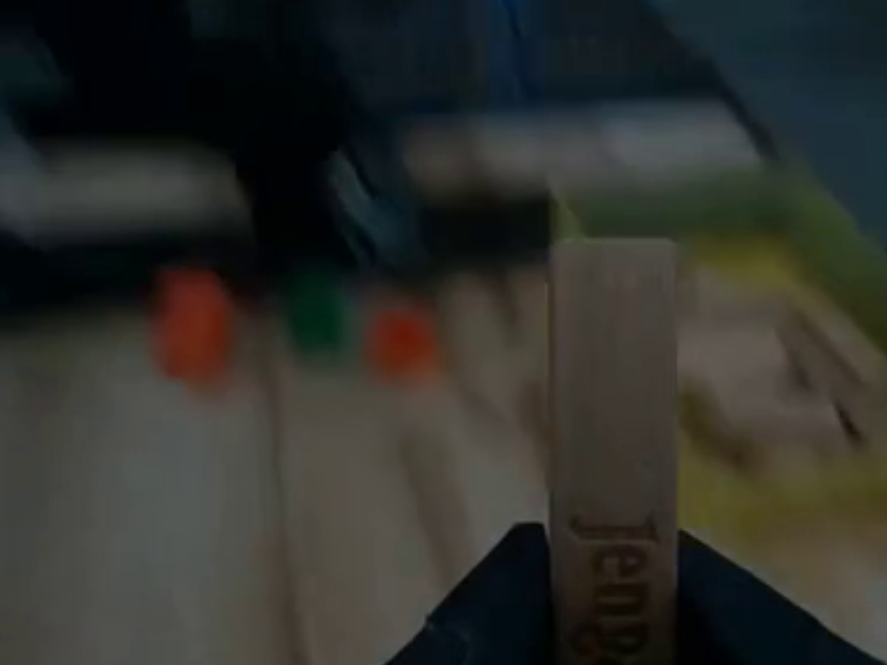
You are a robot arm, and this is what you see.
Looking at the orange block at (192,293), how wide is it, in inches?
~1.6 in
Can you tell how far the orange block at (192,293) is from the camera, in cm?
~47.1 cm
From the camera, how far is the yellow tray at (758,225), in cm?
~58.0 cm
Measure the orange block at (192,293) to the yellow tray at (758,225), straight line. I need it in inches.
~15.9 in
